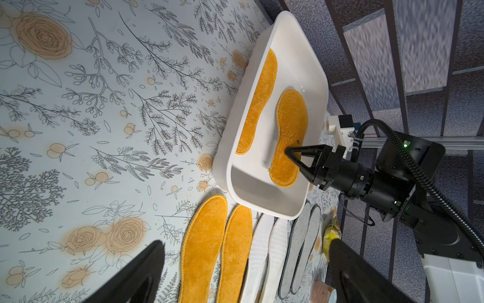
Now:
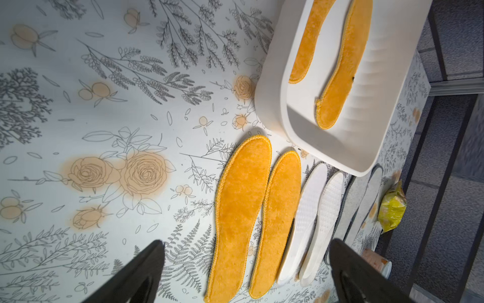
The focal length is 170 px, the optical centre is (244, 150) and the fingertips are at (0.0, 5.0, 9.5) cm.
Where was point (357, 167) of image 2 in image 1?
[289, 213]
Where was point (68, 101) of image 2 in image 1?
[77, 188]
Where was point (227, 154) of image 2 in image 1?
[192, 211]
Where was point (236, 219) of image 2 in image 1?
[199, 264]
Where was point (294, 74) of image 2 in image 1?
[241, 148]
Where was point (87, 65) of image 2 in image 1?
[94, 162]
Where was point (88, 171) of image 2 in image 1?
[82, 238]
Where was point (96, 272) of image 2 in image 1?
out of view
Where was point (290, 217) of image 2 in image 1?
[244, 258]
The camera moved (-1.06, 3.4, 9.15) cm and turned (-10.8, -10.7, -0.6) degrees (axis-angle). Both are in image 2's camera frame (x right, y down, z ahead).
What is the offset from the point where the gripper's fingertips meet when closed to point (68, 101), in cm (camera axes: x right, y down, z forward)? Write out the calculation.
Match in image 1: (77, 188)
Lens distortion: small
With the camera's turn undone = (77, 188) rotated by (10.8, 10.7, 0.6) degrees = (133, 151)
Shift in x = 133 - 68 = 65 px
Pixels from centre = 133 - 244 = -111 px
Depth = (focal length × move right - pixels from centre × move ahead) / shift = (170 × (-1.06) - (-111) × 9.15) / 65 = (-180.2 - (-1015.65)) / 65 = 835.45 / 65 = 12.9 cm
Right of the camera ≈ -13.3 cm
Down from the camera ≈ -3.5 cm
Offset = (right, down, depth) - fingertips = (-13.3, -3.5, 12.9) - (0.0, 5.0, 9.5) = (-13.3, -8.5, 3.4) cm
Would closing now pinch that exact spot? no
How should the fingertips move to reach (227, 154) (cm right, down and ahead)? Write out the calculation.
Match in image 1: (192, 211)
Lens distortion: small, but non-square pixels can throw off triangulation
Depth ≈ 21.7 cm
Right of the camera = (x - centre x) × depth / focal length = (227 - 244) × 21.7 / 170 = -2.2 cm
Down from the camera = (y - centre y) × depth / focal length = (154 - 150) × 21.7 / 170 = 0.5 cm
Offset = (right, down, depth) - fingertips = (-2.2, 0.5, 21.7) - (0.0, 5.0, 9.5) = (-2.2, -4.5, 12.2) cm
Would closing now pinch that exact spot? no
